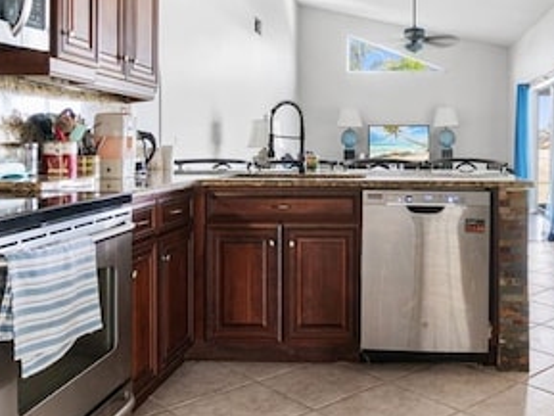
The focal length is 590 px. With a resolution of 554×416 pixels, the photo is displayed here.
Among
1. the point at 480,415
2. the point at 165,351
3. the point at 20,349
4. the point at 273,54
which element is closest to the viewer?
the point at 20,349

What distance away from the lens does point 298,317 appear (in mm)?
2860

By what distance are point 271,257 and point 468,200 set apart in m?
0.96

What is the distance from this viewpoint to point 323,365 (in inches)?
112

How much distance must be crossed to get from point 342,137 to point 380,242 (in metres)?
6.79

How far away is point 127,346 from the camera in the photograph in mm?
2221

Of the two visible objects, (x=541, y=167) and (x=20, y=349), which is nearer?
(x=20, y=349)

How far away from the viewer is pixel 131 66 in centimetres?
289

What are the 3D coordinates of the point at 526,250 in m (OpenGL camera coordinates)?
(1.14, -0.20, -2.56)

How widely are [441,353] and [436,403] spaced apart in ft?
1.17

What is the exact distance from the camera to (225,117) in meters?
5.56

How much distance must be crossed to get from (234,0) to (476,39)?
15.6 feet

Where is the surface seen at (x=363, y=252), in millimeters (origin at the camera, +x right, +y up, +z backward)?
(409, -199, -2726)

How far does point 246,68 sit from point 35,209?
4791mm

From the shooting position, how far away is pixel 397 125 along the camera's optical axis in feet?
30.2

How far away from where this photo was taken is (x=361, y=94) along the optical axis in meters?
9.30

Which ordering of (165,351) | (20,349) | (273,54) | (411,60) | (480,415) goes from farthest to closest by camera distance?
(411,60), (273,54), (165,351), (480,415), (20,349)

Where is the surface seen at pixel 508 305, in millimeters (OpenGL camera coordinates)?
(1060, -449, -2592)

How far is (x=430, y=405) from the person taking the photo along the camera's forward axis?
2.36 m

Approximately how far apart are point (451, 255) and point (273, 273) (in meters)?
0.83

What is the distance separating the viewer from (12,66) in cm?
230

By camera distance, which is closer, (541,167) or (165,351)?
(165,351)

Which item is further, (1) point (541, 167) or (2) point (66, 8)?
(1) point (541, 167)
